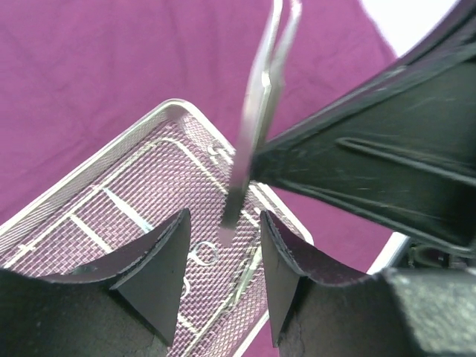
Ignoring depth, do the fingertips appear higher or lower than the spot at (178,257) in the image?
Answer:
higher
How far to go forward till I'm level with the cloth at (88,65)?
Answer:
25 cm
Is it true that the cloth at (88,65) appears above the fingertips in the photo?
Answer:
yes
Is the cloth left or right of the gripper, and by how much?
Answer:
18 cm to the left
